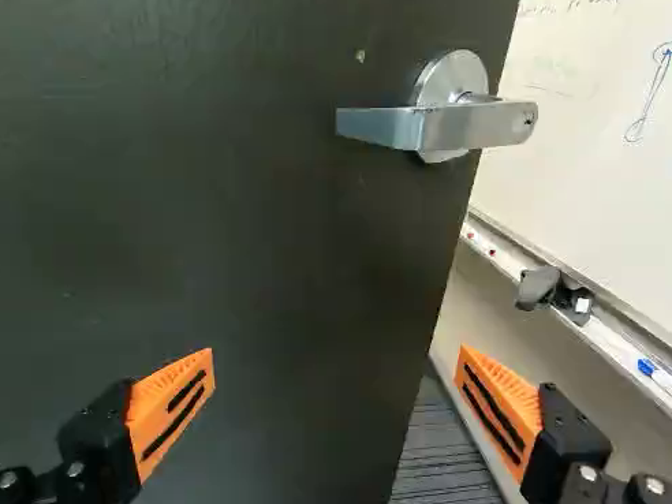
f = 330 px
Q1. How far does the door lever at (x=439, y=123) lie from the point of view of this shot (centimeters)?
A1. 18.8

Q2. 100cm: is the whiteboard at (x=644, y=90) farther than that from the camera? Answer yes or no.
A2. no

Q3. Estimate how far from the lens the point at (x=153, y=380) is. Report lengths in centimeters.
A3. 13.5

